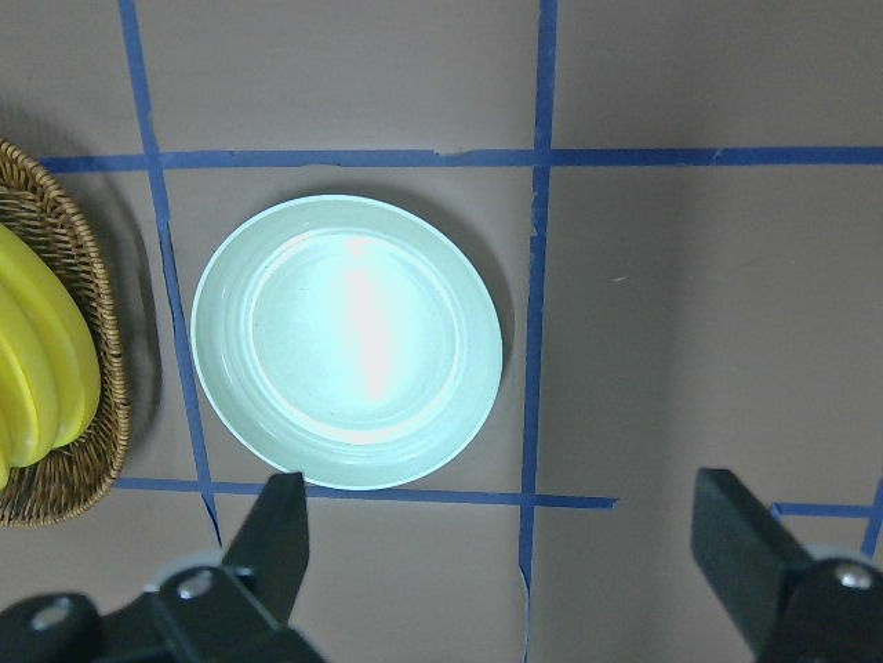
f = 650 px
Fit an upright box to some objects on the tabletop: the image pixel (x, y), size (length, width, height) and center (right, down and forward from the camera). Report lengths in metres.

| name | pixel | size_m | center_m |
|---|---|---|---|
| light green plate | [346, 341] | [0.191, 0.189, 0.024] | [-0.060, 0.009, 0.417] |

